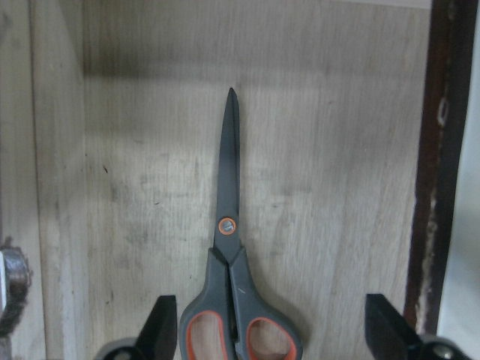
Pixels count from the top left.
Moving straight along its axis, the tool tip reaches the level of the dark blade @ <227, 244> after 56 millimeters.
The in-plane displacement between the gripper axis and the dark blade @ <227, 244> amounts to 21 millimeters left and 13 millimeters up.
